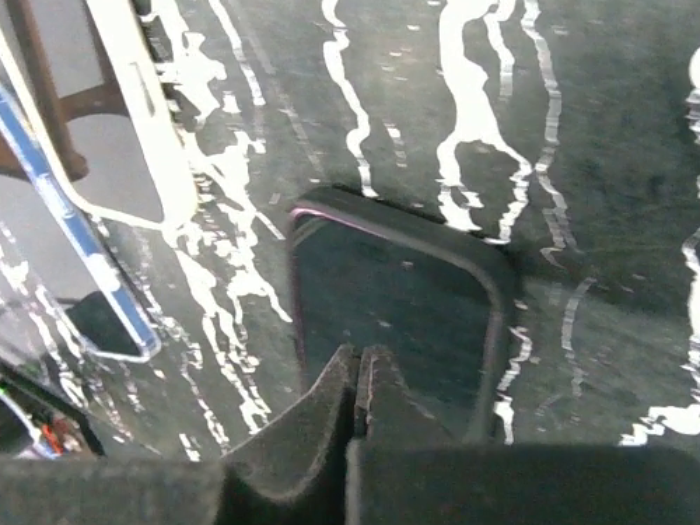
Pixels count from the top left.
Measured from the camera, the closer of the surface at <62, 227> and the surface at <602, 37> is the surface at <602, 37>.
Looking through the camera, the surface at <457, 160> is about 156 mm away.
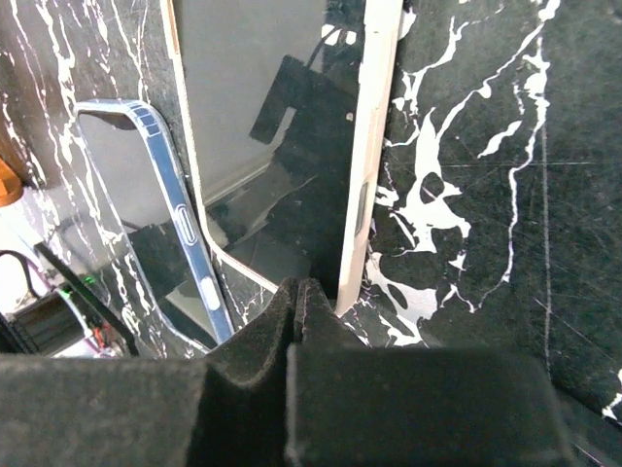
Measured from the camera, the closer of the surface at <157, 71> and the surface at <328, 44> is the surface at <328, 44>.
Looking through the camera, the surface at <56, 253> is about 462 mm away.
